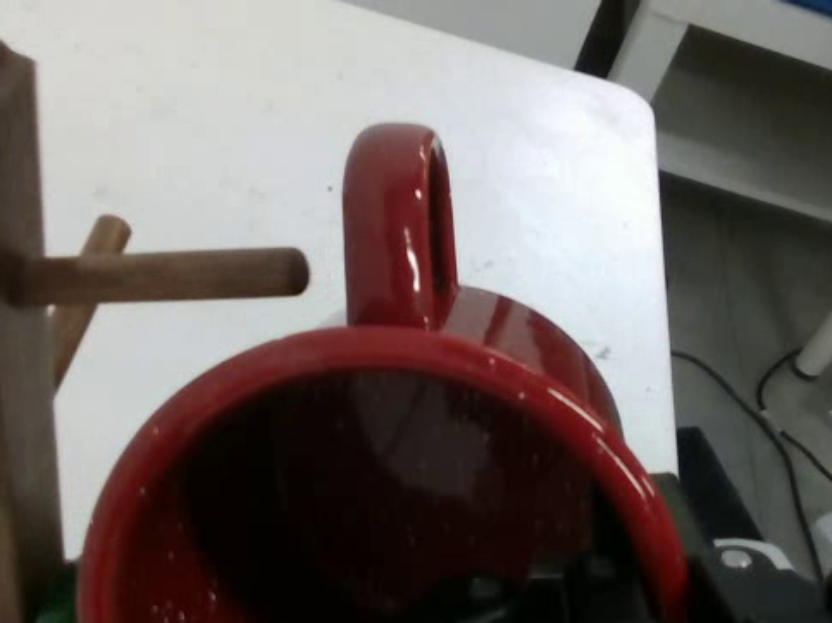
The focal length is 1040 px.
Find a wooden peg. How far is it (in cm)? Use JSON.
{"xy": [176, 274], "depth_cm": 19.4}
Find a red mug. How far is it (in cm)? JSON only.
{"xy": [383, 518], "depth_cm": 22.5}
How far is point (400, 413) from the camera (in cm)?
21.4
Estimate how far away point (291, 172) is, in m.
0.63
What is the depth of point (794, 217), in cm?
167.0
